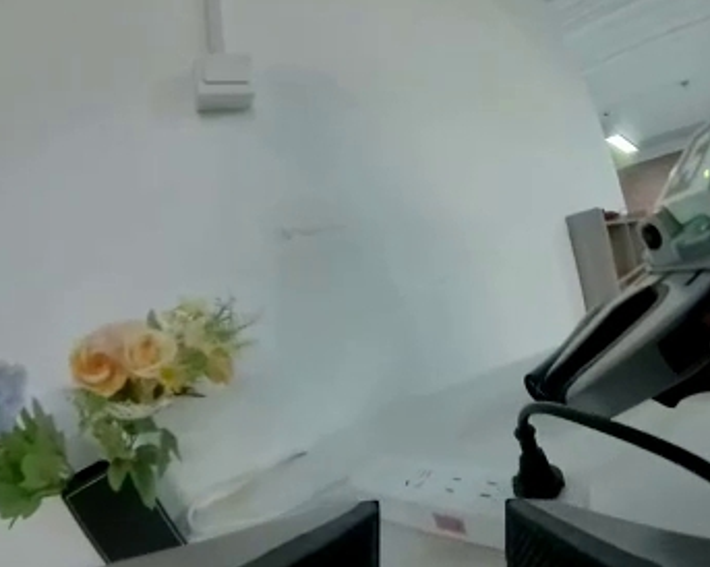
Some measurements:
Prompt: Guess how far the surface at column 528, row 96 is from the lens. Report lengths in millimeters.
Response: 1054 mm

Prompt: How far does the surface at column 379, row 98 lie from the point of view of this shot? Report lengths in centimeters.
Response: 68.2 cm

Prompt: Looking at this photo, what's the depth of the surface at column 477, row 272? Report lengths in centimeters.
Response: 70.0 cm

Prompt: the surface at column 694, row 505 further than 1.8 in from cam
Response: Yep

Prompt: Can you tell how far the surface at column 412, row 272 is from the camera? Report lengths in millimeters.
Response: 618 mm

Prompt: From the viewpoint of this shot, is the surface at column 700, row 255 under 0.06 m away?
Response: Nope

